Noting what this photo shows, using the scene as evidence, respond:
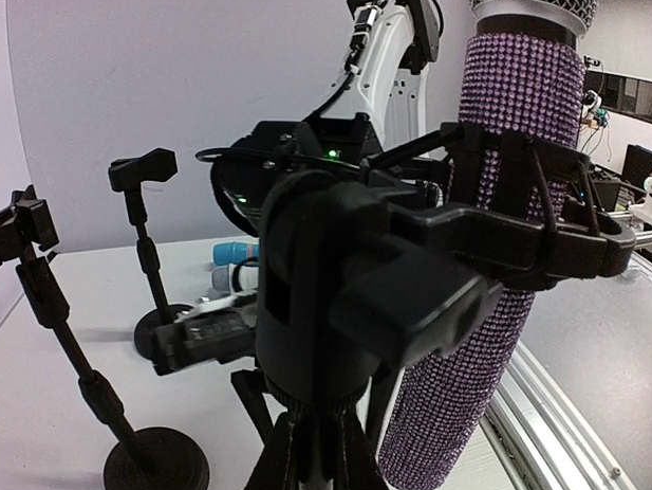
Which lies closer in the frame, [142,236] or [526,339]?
[142,236]

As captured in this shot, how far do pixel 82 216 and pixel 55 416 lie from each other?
0.513m

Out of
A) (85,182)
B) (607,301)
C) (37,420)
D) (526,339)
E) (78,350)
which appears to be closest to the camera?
(78,350)

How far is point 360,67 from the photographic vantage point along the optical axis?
0.317 m

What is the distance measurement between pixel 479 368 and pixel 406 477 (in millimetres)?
67

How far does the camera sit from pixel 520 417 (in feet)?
1.072

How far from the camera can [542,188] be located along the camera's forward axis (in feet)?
0.263

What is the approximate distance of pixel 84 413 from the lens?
1.086 feet

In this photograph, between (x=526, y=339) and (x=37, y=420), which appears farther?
(x=526, y=339)

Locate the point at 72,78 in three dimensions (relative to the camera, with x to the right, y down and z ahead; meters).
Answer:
(-0.517, -0.340, 0.555)

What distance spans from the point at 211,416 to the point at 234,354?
0.734 feet

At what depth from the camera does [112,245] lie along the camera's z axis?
0.737 metres

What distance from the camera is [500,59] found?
0.085m

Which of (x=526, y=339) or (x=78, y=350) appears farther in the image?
(x=526, y=339)

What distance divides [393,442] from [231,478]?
0.237m

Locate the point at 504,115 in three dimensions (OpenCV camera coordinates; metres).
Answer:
(0.050, -0.036, 0.088)

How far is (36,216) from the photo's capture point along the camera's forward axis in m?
0.144

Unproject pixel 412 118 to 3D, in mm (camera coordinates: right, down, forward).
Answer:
(123, -178, 477)

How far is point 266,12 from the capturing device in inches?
23.40

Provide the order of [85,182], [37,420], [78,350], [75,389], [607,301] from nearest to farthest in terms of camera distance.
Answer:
[78,350]
[37,420]
[75,389]
[607,301]
[85,182]

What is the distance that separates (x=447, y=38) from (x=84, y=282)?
915 mm

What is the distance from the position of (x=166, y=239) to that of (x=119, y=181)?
0.446 metres

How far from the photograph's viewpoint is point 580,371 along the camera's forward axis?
0.370m
